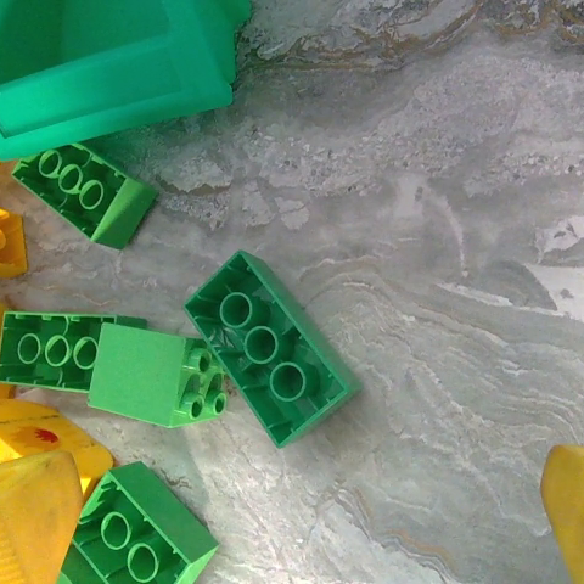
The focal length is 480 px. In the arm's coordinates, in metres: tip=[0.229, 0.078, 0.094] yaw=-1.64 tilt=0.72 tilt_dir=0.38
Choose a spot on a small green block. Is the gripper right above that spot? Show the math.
Small green block: pixel (46, 347)
Where the gripper would land: (393, 433)
Offset right in the image ≈ -0.140 m
Offset up in the image ≈ 0.034 m
Image right, in the arm's axes = (cos(yaw), sin(yaw)) = (cos(-1.64), sin(-1.64)) = (-0.069, -0.998)
Image up, in the arm's axes = (-sin(yaw), cos(yaw)) = (0.998, -0.069)
Move = offset right × image right + offset up × image up = -0.140 × (-0.069, -0.998) + 0.034 × (0.998, -0.069) = (0.044, 0.137) m
Target = tip + move = (0.229, 0.078) + (0.044, 0.137) = (0.273, 0.215) m
Length of the move = √(0.044² + 0.137²) = 0.144 m
Lined up (within 0.02 m)? 0.144 ≥ 0.02, so no
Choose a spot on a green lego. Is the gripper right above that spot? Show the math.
Green lego: pixel (290, 376)
Where the gripper would land: (393, 433)
Offset right in the image ≈ -0.031 m
Offset up in the image ≈ 0.020 m
Image right, in the arm's axes = (cos(yaw), sin(yaw)) = (cos(-1.64), sin(-1.64)) = (-0.069, -0.998)
Image up, in the arm's axes = (-sin(yaw), cos(yaw)) = (0.998, -0.069)
Move = offset right × image right + offset up × image up = -0.031 × (-0.069, -0.998) + 0.020 × (0.998, -0.069) = (0.022, 0.030) m
Target = tip + move = (0.229, 0.078) + (0.022, 0.030) = (0.251, 0.108) m
Length of the move = √(0.022² + 0.030²) = 0.037 m
Lined up (within 0.02 m)? 0.037 ≥ 0.02, so no
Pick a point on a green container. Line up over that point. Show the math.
Green container: pixel (35, 76)
Where the gripper would land: (393, 433)
Offset right in the image ≈ -0.125 m
Offset up in the image ≈ 0.140 m
Image right, in the arm's axes = (cos(yaw), sin(yaw)) = (cos(-1.64), sin(-1.64)) = (-0.069, -0.998)
Image up, in the arm's axes = (-sin(yaw), cos(yaw)) = (0.998, -0.069)
Move = offset right × image right + offset up × image up = -0.125 × (-0.069, -0.998) + 0.140 × (0.998, -0.069) = (0.148, 0.115) m
Target = tip + move = (0.229, 0.078) + (0.148, 0.115) = (0.377, 0.193) m
Length of the move = √(0.148² + 0.115²) = 0.187 m
Lined up already (within 0.02 m)? 0.187 ≥ 0.02, so no
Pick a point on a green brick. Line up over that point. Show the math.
Green brick: pixel (136, 534)
Where the gripper would land: (393, 433)
Offset right in the image ≈ -0.094 m
Offset up in the image ≈ -0.038 m
Image right, in the arm's axes = (cos(yaw), sin(yaw)) = (cos(-1.64), sin(-1.64)) = (-0.069, -0.998)
Image up, in the arm's axes = (-sin(yaw), cos(yaw)) = (0.998, -0.069)
Move = offset right × image right + offset up × image up = -0.094 × (-0.069, -0.998) + (-0.038) × (0.998, -0.069) = (-0.031, 0.096) m
Target = tip + move = (0.229, 0.078) + (-0.031, 0.096) = (0.198, 0.174) m
Length of the move = √((-0.031)² + 0.096²) = 0.101 m
Lined up already (within 0.02 m)? 0.101 ≥ 0.02, so no
